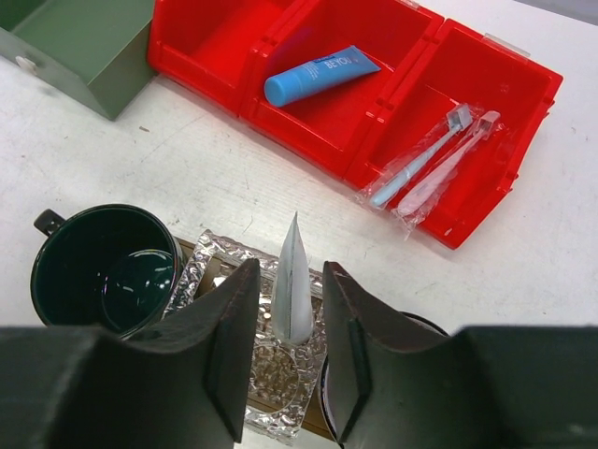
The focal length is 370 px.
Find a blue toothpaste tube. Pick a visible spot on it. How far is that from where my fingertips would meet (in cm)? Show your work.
Where the fingertips would meet: pixel (289, 269), depth ≈ 14.9 cm
Blue toothpaste tube: pixel (348, 65), depth ≈ 37.6 cm
Forward = object depth - fingertip depth = 37.6 - 14.9 = 22.7 cm
Right of the fingertips ≈ 5.5 cm
Down from the fingertips ≈ -18.1 cm
Straight-line distance = sqrt(forward^2 + right^2 + down^2) = sqrt(22.7^2 + 5.5^2 + (-18.1)^2) = 29.5 cm
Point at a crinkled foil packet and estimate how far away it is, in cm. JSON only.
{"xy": [285, 369], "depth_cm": 21.2}
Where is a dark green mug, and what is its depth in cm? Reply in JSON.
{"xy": [108, 264], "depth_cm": 29.3}
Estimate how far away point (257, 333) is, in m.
0.22
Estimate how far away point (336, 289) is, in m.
0.11
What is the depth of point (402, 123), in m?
0.38
